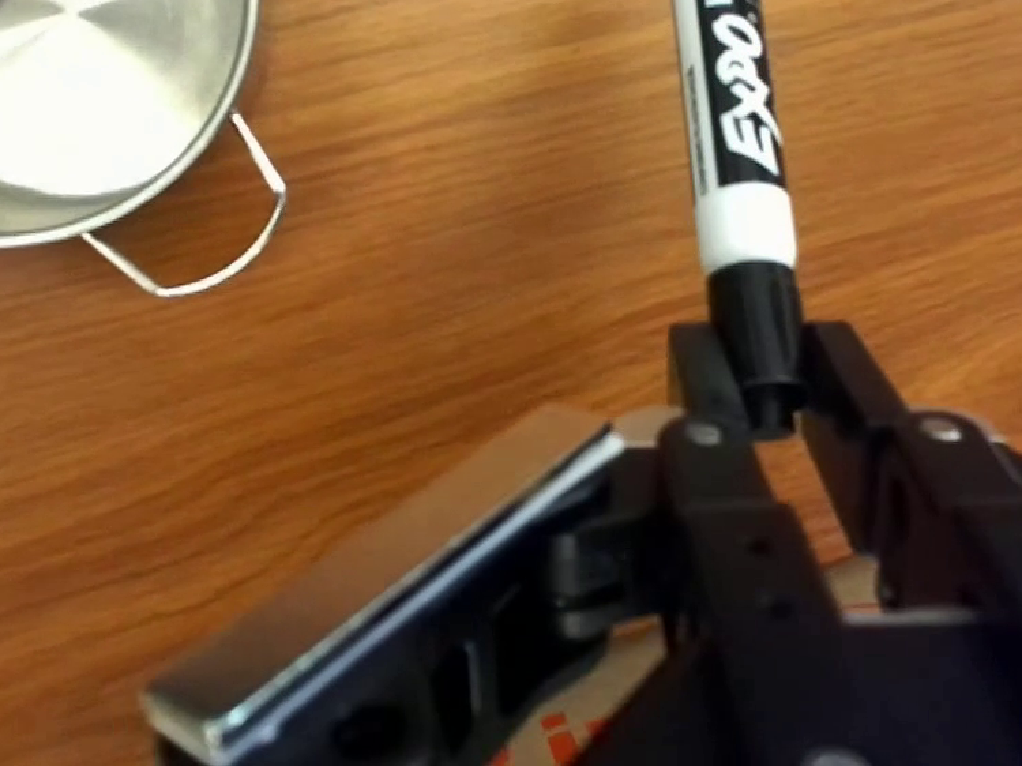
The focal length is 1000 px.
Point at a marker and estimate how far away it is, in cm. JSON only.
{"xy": [744, 218], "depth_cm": 17.4}
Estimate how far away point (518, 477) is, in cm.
11.4
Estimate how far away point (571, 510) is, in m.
0.11
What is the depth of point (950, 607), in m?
0.10
